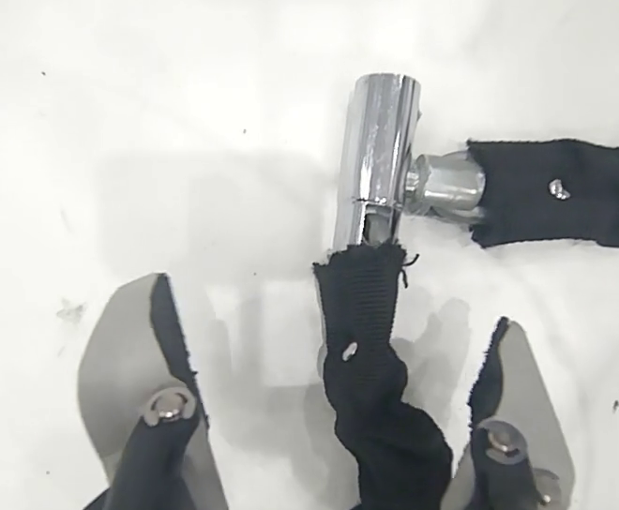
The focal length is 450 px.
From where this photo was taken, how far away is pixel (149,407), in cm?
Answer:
8 centimeters.
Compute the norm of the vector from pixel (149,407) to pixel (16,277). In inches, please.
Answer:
4 inches.
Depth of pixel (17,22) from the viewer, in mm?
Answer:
139 millimeters.
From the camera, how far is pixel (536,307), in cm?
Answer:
14 centimeters.
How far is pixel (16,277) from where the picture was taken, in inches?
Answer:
6 inches.
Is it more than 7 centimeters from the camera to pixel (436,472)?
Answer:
Yes.
